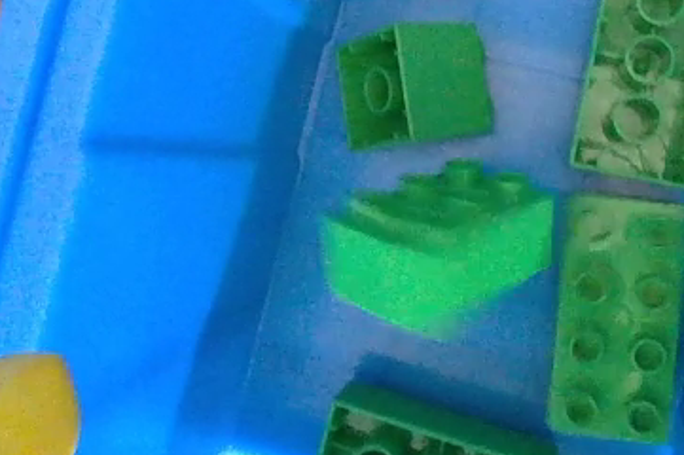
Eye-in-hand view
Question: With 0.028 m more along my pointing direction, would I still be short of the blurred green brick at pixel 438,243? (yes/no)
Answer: Yes.

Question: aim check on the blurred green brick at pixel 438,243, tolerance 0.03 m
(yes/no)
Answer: Yes.

